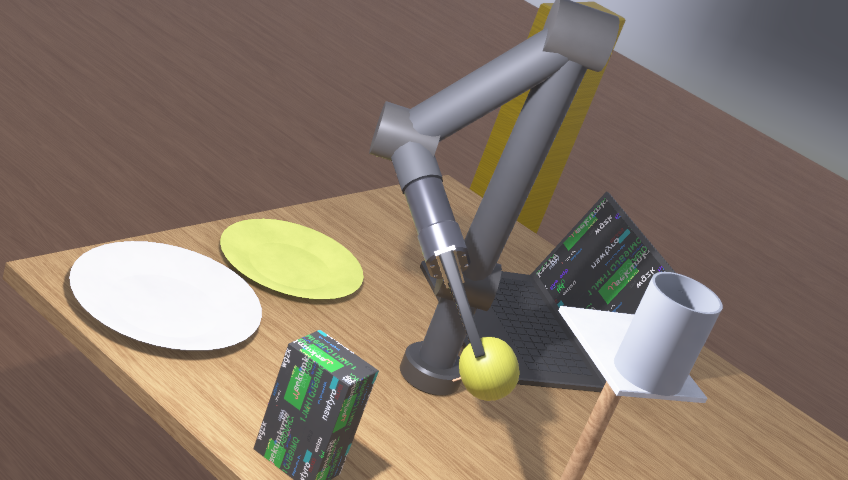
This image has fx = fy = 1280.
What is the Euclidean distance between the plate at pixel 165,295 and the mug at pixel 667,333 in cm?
Approx. 77 cm
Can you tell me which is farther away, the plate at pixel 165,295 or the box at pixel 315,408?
The plate
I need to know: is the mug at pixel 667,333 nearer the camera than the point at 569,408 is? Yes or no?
Yes
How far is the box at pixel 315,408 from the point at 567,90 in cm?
Approx. 48 cm
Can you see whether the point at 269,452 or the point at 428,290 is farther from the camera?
The point at 428,290
